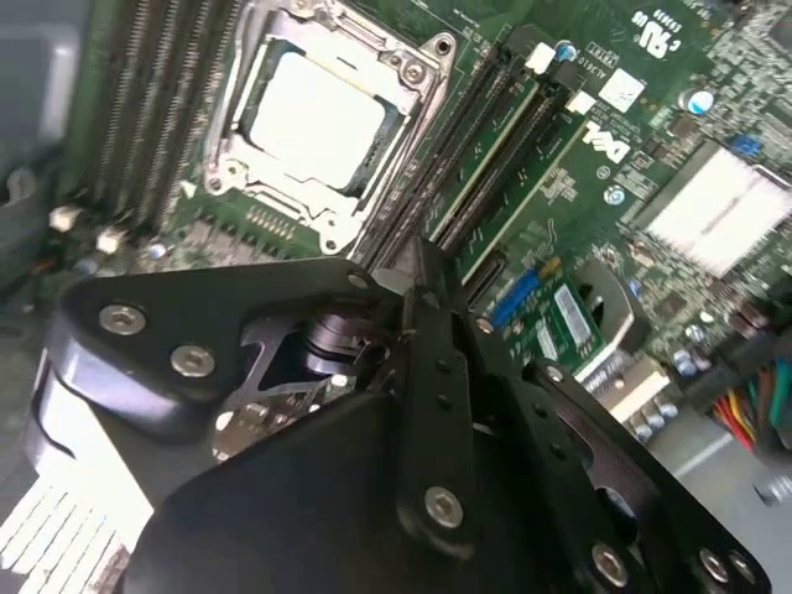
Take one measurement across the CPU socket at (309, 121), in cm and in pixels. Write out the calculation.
Actual size ≈ 7.8 cm
Endpoints: (221, 97), (412, 150)
Size in the image = √((412 - 221)² + (150 - 97)²) = 198 px
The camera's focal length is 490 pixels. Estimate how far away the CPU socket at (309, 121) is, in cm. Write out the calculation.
Depth = focal length · actual size / size in the image = 490 · 7.8 / 198 = 19.3 cm
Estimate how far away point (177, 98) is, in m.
0.193
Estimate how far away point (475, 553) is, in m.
0.063
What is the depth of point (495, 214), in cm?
19.7
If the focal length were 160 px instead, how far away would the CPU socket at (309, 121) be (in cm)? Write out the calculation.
Depth = focal length · actual size / size in the image = 160 · 7.8 / 198 = 6.3 cm
